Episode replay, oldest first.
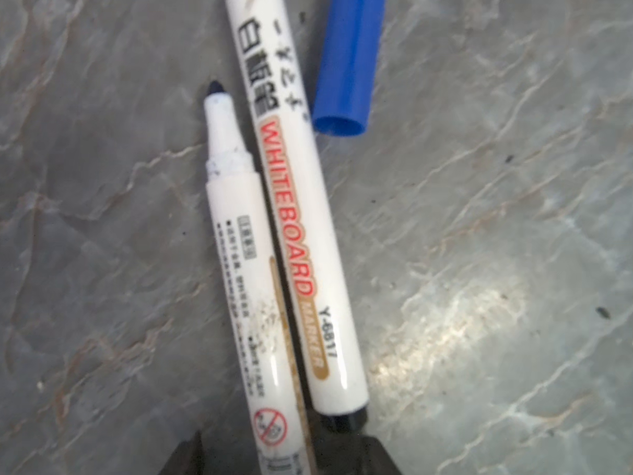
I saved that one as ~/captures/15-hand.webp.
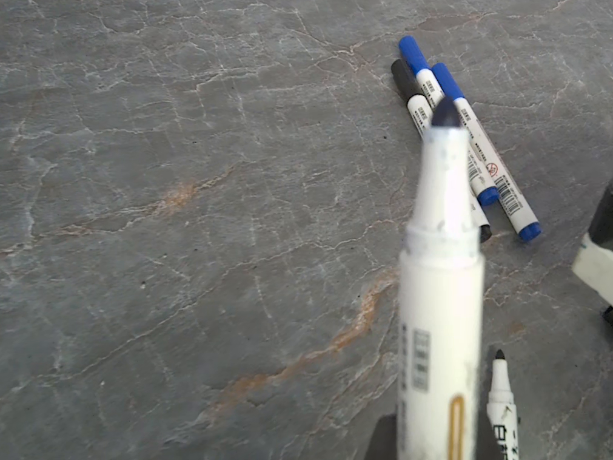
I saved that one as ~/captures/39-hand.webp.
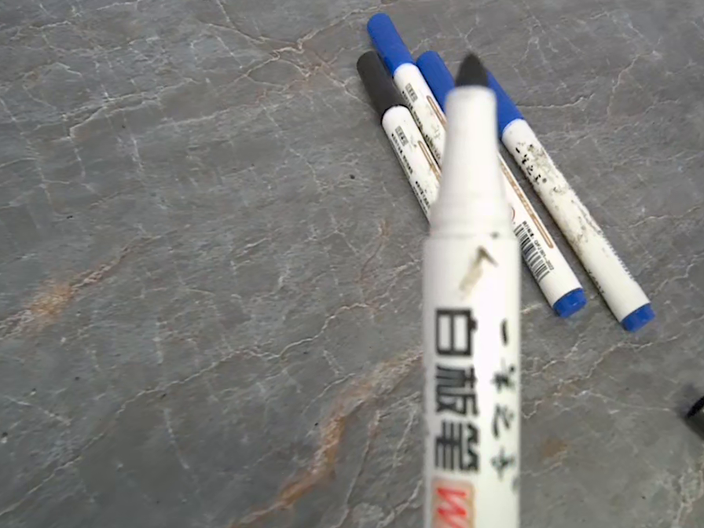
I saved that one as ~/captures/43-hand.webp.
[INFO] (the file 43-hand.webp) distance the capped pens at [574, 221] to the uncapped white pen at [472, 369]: 174 millimeters.
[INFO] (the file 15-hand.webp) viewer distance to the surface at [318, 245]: 84 millimeters.
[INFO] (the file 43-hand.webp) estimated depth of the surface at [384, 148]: 249 millimeters.
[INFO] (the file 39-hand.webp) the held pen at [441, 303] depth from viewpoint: 59 millimeters.
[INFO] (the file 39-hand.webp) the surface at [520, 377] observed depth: 190 millimeters.
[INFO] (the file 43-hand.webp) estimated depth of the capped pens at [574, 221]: 213 millimeters.
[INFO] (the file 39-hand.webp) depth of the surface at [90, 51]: 289 millimeters.
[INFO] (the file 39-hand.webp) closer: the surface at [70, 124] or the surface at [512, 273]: The surface at [512, 273].
